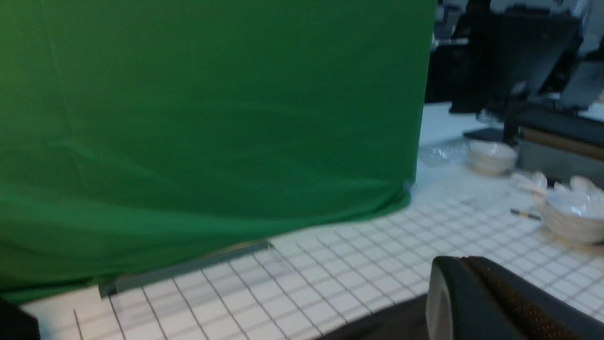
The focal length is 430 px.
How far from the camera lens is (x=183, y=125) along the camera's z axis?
653 millimetres

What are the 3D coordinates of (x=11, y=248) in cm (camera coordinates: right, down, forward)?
(-39.1, 9.7, 57.1)

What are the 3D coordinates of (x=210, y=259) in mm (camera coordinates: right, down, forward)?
(-163, 146, 742)

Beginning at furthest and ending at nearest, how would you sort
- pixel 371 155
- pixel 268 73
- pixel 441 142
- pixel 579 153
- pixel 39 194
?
pixel 441 142, pixel 579 153, pixel 371 155, pixel 268 73, pixel 39 194

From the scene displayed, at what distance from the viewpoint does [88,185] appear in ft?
1.993

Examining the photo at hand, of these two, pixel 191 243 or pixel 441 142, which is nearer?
pixel 191 243

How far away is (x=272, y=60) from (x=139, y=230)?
0.340m

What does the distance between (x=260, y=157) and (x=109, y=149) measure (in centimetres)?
24.3

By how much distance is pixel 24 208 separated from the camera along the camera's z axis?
566 millimetres

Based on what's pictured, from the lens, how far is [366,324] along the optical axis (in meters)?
0.610

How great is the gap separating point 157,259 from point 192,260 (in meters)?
0.061

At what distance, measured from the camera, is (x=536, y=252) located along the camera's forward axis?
89.0cm

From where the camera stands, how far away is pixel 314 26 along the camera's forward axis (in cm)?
71.6

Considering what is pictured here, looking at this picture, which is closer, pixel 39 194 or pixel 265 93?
pixel 39 194

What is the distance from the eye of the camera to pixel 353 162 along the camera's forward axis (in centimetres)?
88.0

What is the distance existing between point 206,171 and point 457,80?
4.926 ft

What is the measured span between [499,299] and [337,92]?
720mm

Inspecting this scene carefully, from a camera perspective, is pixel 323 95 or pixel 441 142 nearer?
pixel 323 95

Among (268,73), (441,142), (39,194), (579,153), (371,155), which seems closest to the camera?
(39,194)

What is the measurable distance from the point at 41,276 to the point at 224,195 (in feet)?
0.948

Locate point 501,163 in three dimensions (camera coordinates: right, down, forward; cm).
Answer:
(59.6, -3.7, 128.9)

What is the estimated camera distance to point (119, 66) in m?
0.579

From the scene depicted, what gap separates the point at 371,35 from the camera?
0.787 metres
